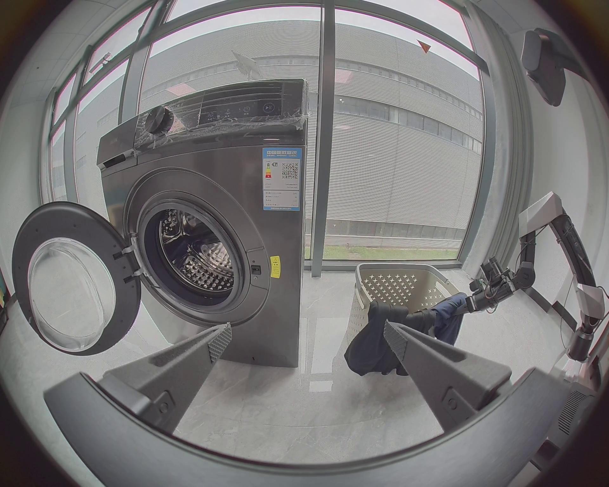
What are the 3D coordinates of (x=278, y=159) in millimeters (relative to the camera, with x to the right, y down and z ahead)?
(-44, -139, 255)

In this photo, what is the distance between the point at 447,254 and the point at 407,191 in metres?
0.858

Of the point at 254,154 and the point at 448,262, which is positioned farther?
the point at 448,262

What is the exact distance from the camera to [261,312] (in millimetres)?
399

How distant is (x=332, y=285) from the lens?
1.047 metres

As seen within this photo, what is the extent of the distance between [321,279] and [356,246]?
1.215 ft

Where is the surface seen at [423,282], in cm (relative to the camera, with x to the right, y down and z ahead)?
(53.0, 17.4, 62.2)

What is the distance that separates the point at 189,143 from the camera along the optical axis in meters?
0.235

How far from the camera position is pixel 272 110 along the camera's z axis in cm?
21.5

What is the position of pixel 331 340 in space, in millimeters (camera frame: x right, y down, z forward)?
(120, 441, 669)

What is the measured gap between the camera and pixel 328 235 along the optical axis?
45.67 inches

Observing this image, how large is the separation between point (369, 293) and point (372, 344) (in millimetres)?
306

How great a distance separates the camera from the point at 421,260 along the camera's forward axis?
1.262 metres

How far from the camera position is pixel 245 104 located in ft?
0.693

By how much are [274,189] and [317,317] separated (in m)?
0.714

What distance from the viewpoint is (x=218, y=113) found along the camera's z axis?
0.214 meters

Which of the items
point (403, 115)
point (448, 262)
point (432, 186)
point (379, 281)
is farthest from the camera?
point (448, 262)

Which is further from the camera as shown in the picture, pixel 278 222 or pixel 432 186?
pixel 432 186

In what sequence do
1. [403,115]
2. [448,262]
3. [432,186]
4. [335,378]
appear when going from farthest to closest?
1. [448,262]
2. [432,186]
3. [403,115]
4. [335,378]

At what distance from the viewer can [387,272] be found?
0.632m

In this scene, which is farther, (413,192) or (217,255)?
(413,192)

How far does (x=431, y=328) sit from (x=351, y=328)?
31.8 centimetres

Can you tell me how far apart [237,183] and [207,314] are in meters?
0.396
